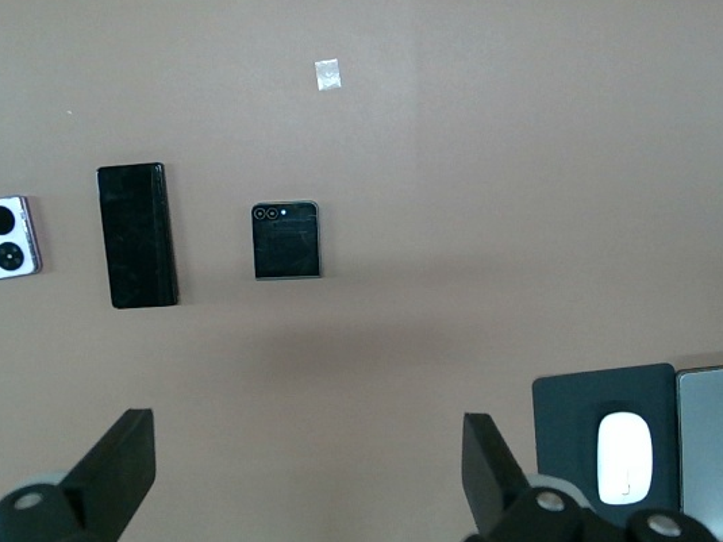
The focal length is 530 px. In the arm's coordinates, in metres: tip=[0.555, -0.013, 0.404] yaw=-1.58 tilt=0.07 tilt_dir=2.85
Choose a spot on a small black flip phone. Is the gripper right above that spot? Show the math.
Small black flip phone: at (287, 239)
Spot straight below the gripper: (341, 225)
Offset right in the image ≈ -0.059 m
Offset up in the image ≈ -0.015 m
Image right, in the arm's axes = (cos(yaw), sin(yaw)) = (cos(-1.58), sin(-1.58)) = (-0.009, -1.000)
Image up, in the arm's axes = (-sin(yaw), cos(yaw)) = (1.000, -0.009)
Move = offset right × image right + offset up × image up = -0.059 × (-0.009, -1.000) + (-0.015) × (1.000, -0.009) = (-0.014, 0.059) m
New position = tip + move = (0.555, -0.013) + (-0.014, 0.059) = (0.541, 0.046) m
Distance to move = √((-0.014)² + 0.059²) = 0.061 m
Lined up (within 0.02 m)? 0.061 ≥ 0.02, so no
